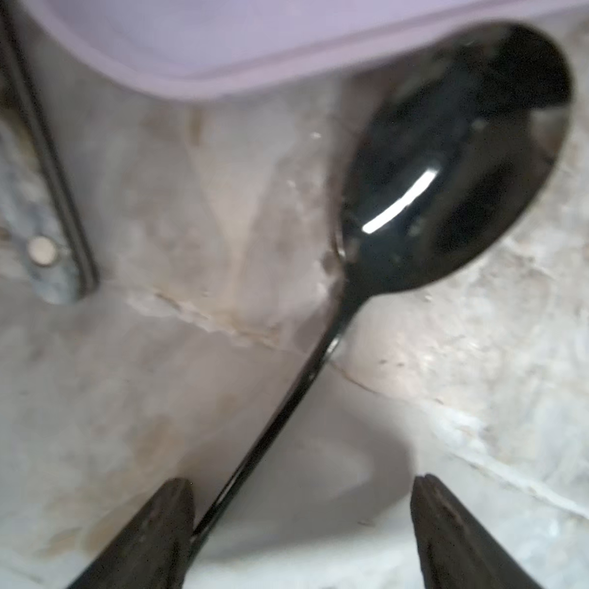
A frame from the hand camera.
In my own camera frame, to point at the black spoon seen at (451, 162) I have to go up.
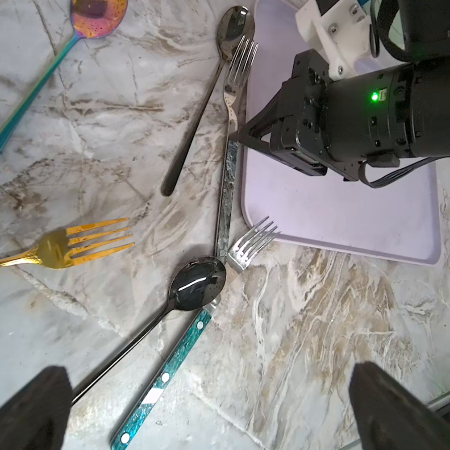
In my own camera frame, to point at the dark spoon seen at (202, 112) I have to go up.
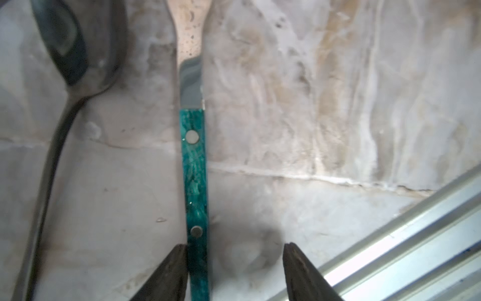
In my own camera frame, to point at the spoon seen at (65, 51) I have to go up.
